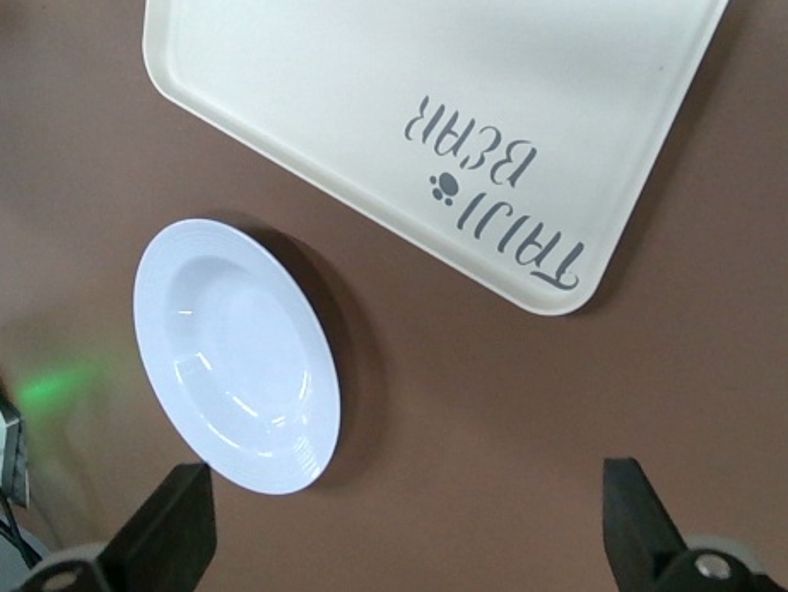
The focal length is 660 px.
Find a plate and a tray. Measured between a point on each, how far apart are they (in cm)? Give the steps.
Plate: pixel (231, 336), depth ≈ 51.8 cm
Tray: pixel (452, 16), depth ≈ 36.5 cm
Gap across the image ≈ 26.6 cm
Depth gap = 51.8 - 36.5 = 15.3 cm
Total distance = sqrt(gap across the image^2 + depth gap^2) = sqrt(26.6^2 + 15.3^2) = 30.7 cm
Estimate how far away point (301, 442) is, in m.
0.484
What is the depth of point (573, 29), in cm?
33.1
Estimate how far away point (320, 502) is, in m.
0.532
